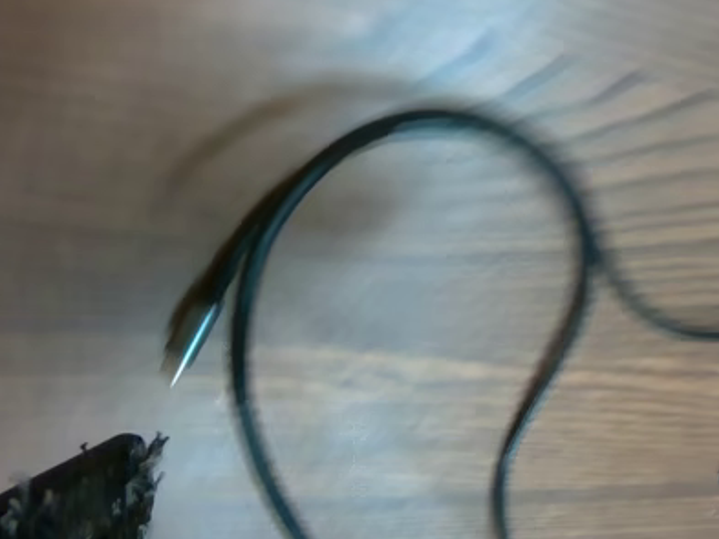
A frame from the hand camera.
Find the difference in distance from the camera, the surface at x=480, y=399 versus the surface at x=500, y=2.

about 2.3 in

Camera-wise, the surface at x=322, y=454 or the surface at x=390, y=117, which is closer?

the surface at x=390, y=117

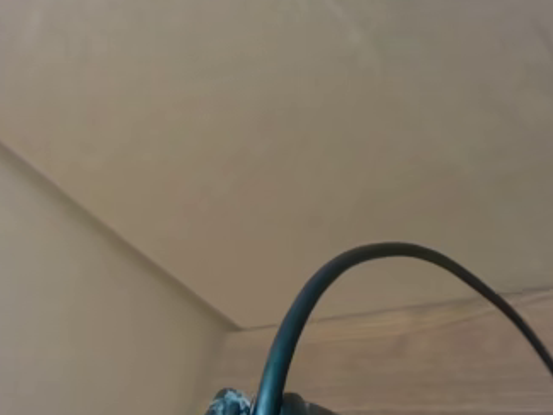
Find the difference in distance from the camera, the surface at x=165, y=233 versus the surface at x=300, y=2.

about 17.5 in

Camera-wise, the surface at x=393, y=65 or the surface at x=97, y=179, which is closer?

the surface at x=393, y=65

